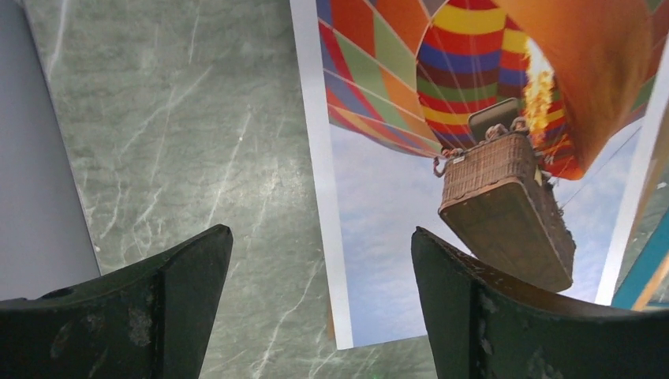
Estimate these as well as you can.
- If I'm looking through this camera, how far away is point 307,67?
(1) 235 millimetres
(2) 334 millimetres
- 1
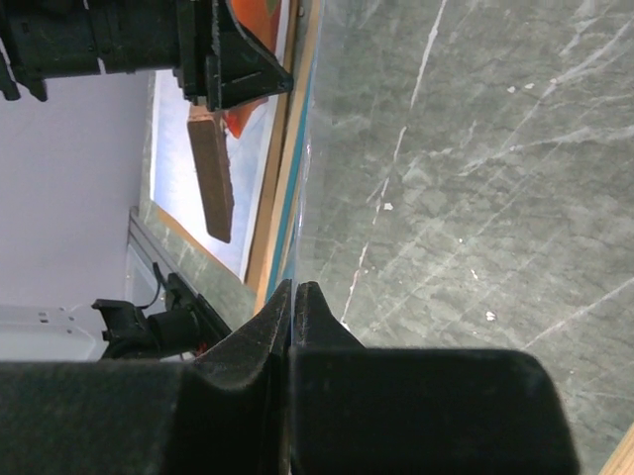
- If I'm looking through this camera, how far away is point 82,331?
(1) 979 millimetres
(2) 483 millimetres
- 2
